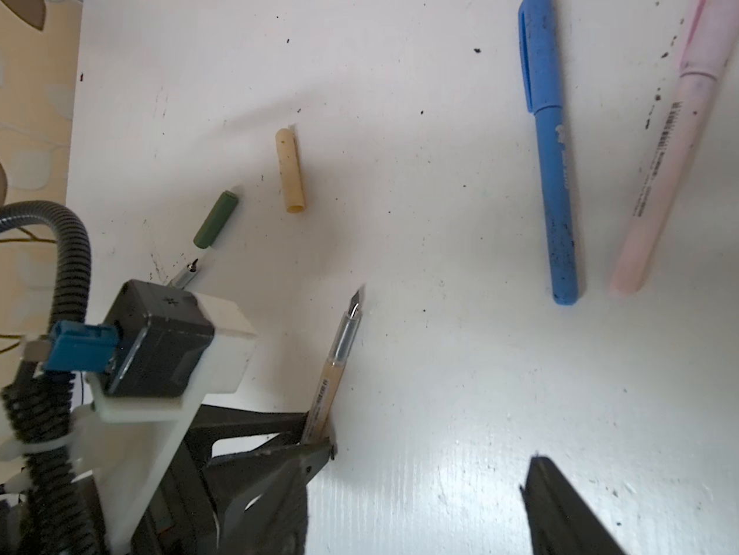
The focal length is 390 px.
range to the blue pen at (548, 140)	16.1 cm
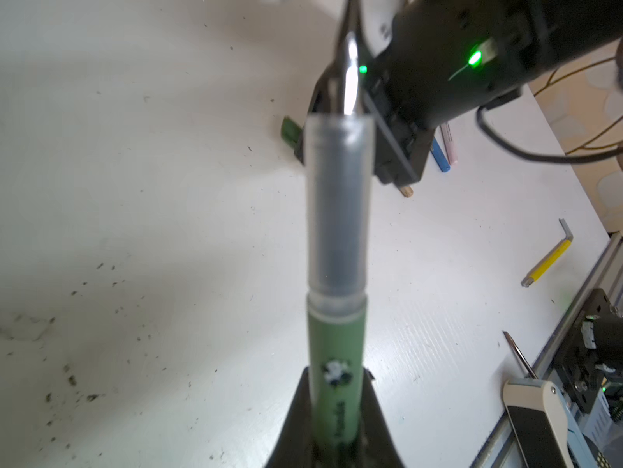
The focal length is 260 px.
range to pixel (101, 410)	16.0 cm
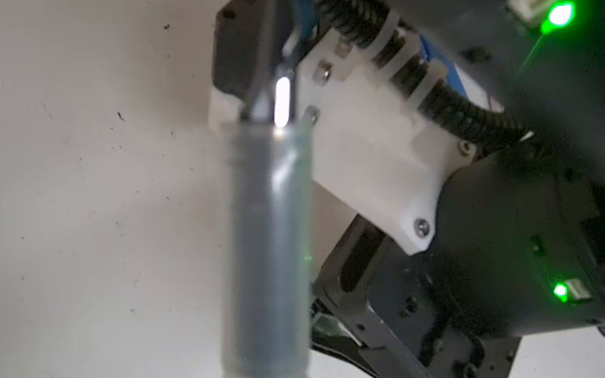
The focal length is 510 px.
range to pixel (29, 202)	21.5 cm
